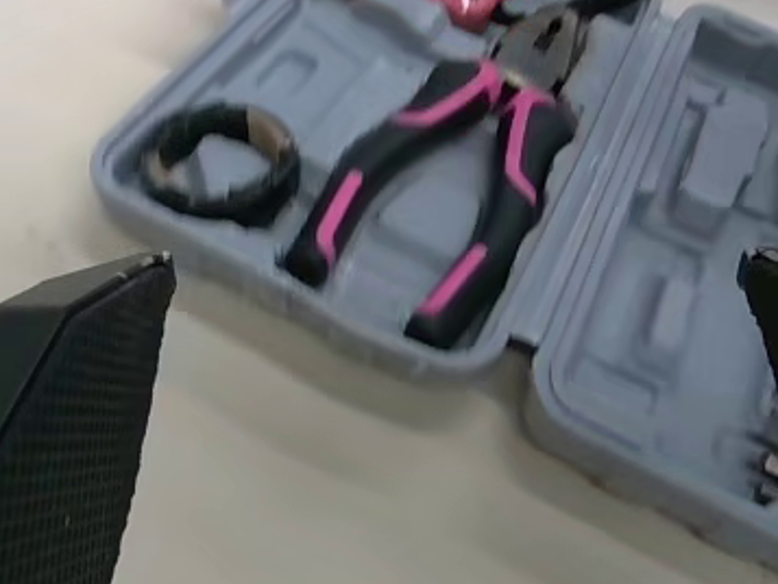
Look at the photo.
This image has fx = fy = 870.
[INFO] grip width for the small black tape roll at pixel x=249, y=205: 42 mm.
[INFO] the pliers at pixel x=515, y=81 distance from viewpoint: 279 mm.
